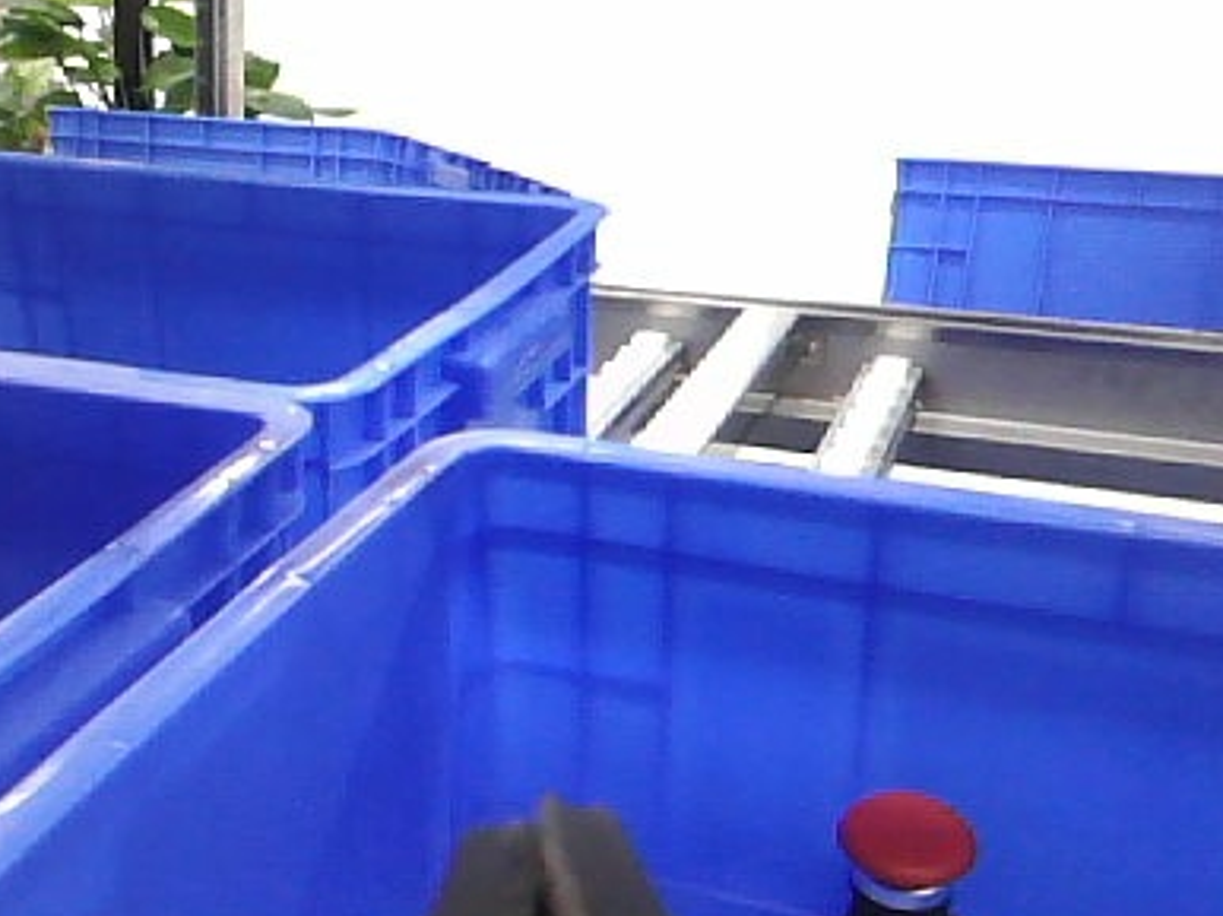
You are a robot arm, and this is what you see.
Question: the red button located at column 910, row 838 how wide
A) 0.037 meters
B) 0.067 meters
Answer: A) 0.037 meters

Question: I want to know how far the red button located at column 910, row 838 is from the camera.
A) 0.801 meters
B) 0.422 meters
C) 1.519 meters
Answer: B) 0.422 meters

